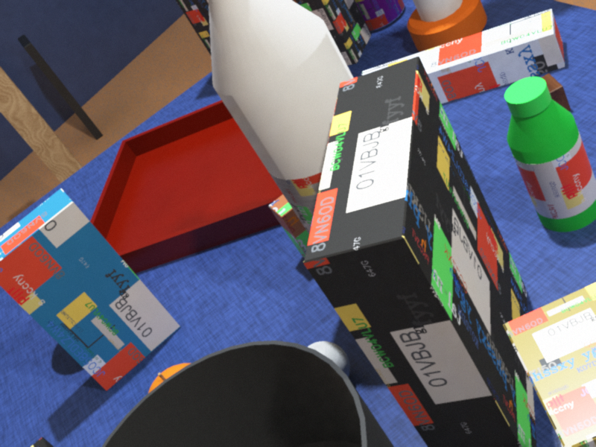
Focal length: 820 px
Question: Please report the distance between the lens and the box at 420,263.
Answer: About 397 mm

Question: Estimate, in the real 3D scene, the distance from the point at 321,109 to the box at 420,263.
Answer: About 185 mm

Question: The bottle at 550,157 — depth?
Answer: About 595 mm

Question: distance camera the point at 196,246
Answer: About 861 mm

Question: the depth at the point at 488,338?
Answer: About 479 mm

